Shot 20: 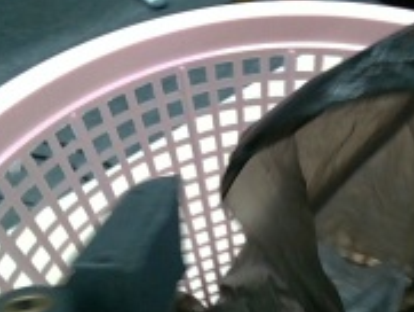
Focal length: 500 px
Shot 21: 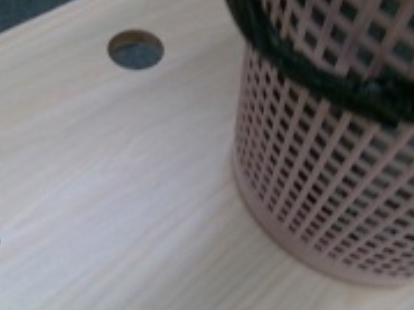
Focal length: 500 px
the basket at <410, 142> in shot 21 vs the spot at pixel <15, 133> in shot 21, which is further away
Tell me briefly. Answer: The more distant is the spot at pixel <15, 133> in shot 21.
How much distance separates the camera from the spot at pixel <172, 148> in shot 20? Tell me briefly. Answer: It's roughly 23.5 cm from the lens.
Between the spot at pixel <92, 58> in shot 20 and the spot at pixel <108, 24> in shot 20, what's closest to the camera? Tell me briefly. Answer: The spot at pixel <92, 58> in shot 20 is closest.
